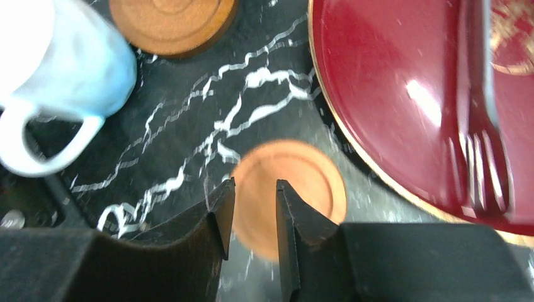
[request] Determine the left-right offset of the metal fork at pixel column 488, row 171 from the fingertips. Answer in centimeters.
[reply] 14.6 cm right.
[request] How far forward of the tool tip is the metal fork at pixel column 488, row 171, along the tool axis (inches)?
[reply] 0.6 in.
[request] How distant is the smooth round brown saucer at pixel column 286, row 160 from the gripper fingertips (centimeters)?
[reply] 6.2 cm.
